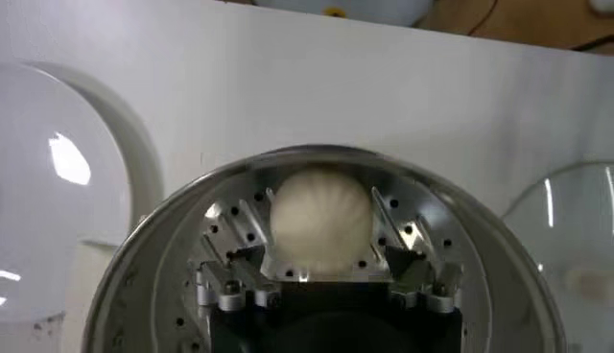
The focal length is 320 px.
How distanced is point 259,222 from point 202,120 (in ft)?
0.63

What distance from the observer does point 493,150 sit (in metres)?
0.39

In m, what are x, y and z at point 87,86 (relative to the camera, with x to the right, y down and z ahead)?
(-0.280, -0.114, 0.391)

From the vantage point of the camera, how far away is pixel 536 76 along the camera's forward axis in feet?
1.25

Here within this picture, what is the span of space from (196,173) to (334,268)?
0.817 feet

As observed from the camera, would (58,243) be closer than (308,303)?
No

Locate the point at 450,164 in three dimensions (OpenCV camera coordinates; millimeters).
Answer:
(176, -17, 394)

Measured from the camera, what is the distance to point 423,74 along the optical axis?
38.2 cm

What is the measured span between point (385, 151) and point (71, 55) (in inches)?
16.07

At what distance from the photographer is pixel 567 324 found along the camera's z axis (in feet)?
1.38

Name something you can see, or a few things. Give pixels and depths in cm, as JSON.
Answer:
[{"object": "plate", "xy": [58, 201], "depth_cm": 40.3}, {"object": "cover", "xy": [571, 240], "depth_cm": 40.6}]

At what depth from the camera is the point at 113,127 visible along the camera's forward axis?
1.298ft

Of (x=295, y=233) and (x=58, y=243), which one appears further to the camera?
(x=58, y=243)

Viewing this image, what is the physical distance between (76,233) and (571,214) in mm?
643

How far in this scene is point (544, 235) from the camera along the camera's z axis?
40.6 centimetres

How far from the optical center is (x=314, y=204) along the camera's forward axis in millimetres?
208

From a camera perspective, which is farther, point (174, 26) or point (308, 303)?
point (174, 26)

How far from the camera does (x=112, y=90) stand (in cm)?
39.1
